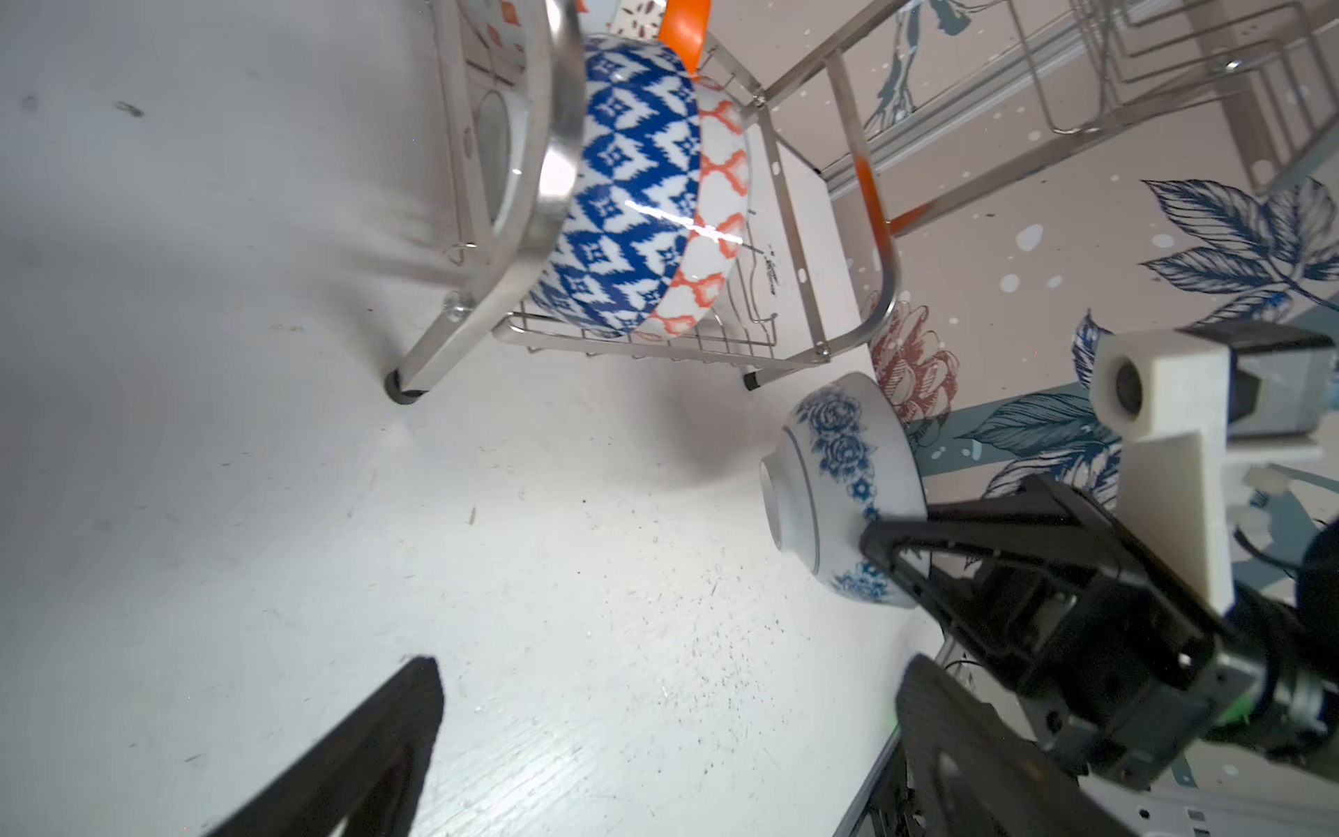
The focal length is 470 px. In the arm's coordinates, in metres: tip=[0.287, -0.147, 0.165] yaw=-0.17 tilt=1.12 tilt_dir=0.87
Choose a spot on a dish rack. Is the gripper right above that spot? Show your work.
Dish rack: pixel (535, 145)
Spot straight below the gripper: (388, 661)
Error right in the image ≈ -0.036 m, after correcting for the viewing angle (in raw pixels, the point is right of the landing spot)
Error up in the image ≈ 0.121 m
Image right, in the arm's axes = (cos(yaw), sin(yaw)) = (cos(-0.17), sin(-0.17)) = (0.986, -0.169)
Image up, in the arm's axes = (-sin(yaw), cos(yaw)) = (0.169, 0.986)
Move = error right × image right + error up × image up = -0.036 × (0.986, -0.169) + 0.121 × (0.169, 0.986) = (-0.015, 0.125) m
Goal = tip + move = (0.287, -0.147) + (-0.015, 0.125) = (0.272, -0.022) m
Length of the move = √((-0.015)² + 0.125²) = 0.126 m
Lined up (within 0.02 m)? 0.126 ≥ 0.02, so no
